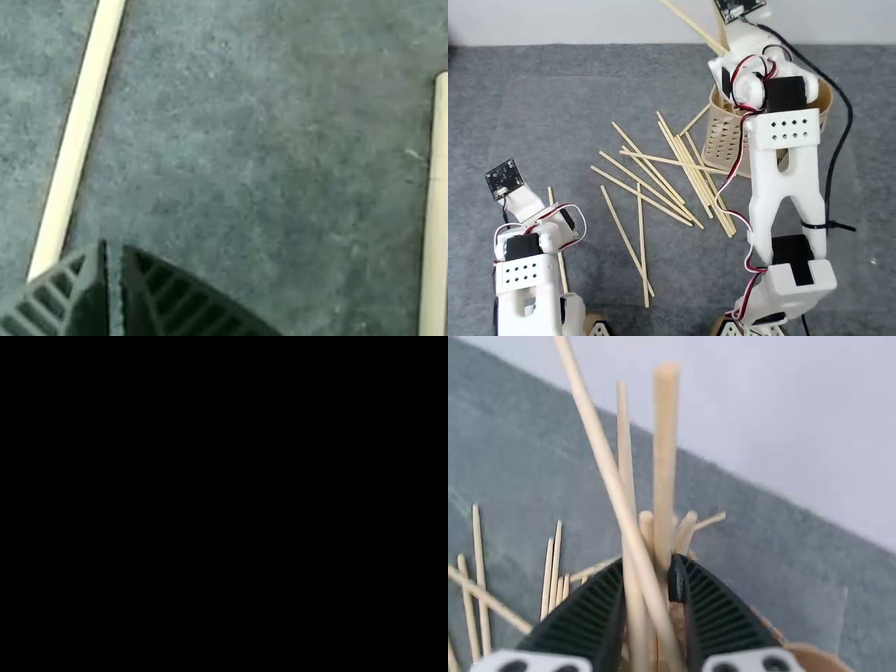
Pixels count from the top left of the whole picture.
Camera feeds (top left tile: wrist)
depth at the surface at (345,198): 17.9 centimetres
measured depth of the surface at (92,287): 11.7 centimetres
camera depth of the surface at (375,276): 18.1 centimetres
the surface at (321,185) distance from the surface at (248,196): 1.8 centimetres
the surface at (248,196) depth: 17.2 centimetres
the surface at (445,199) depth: 18.3 centimetres
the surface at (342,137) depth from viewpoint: 17.9 centimetres
